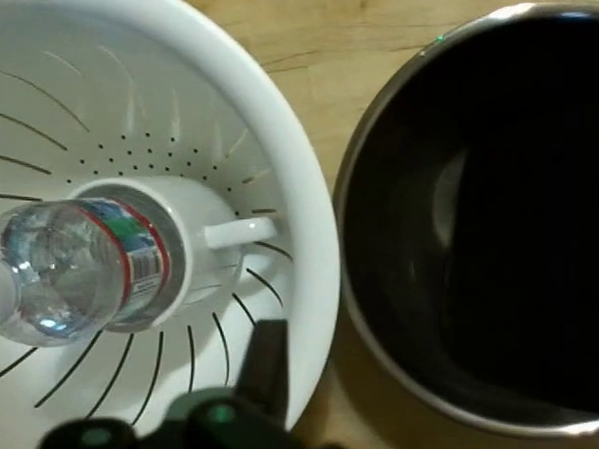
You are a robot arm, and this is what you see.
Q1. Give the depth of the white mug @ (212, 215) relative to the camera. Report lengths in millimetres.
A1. 394

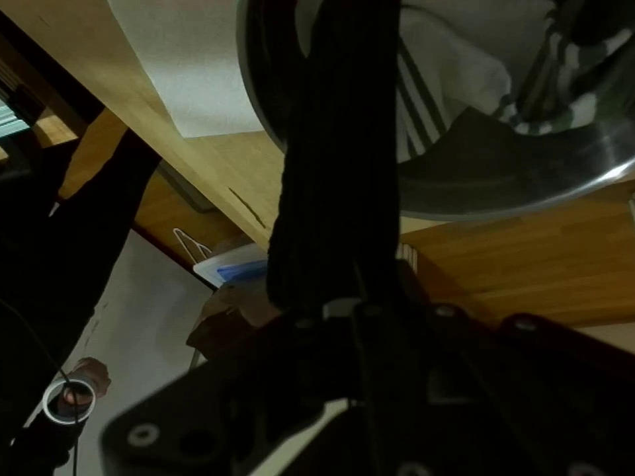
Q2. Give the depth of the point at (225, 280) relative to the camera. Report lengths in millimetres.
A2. 2226

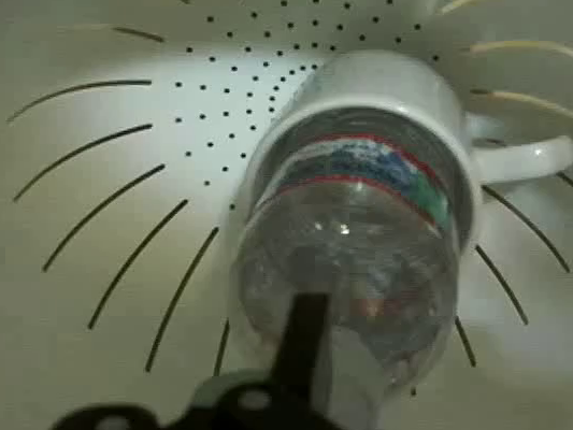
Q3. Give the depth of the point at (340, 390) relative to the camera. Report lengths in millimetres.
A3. 149

